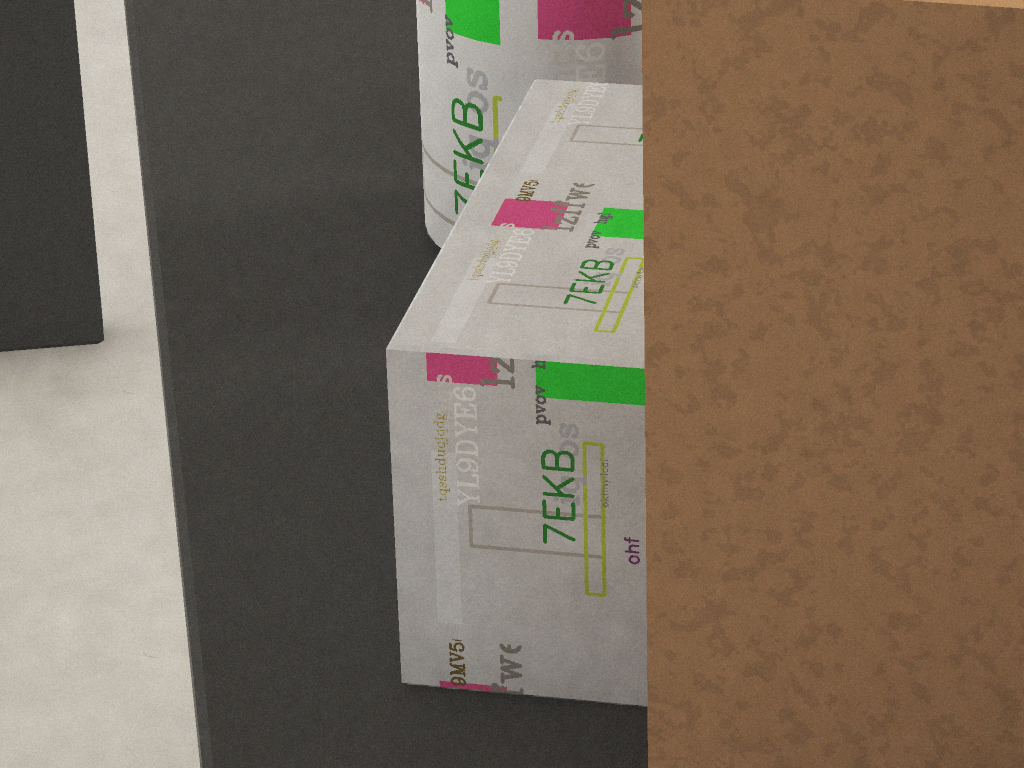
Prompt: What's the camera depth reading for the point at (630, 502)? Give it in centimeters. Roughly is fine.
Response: About 61cm

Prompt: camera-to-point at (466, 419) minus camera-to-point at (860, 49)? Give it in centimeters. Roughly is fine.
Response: About 12cm

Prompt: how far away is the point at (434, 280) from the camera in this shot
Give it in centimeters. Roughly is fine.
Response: About 63cm

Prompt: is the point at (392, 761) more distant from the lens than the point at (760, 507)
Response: Yes

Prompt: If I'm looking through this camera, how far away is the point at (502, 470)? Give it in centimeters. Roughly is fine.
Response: About 62cm

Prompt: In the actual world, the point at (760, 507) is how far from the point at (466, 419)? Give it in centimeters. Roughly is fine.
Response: About 10cm

